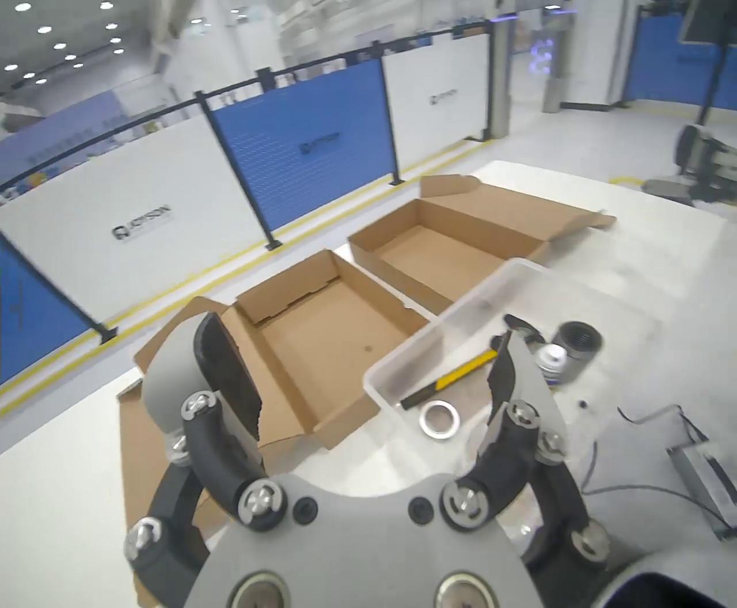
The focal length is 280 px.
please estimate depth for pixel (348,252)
67 cm
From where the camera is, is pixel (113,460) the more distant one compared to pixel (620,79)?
No
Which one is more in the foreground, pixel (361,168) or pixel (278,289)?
Pixel (278,289)
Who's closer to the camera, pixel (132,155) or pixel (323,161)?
Pixel (132,155)
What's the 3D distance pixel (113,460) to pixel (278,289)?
39 cm
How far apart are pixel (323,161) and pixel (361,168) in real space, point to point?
42 cm
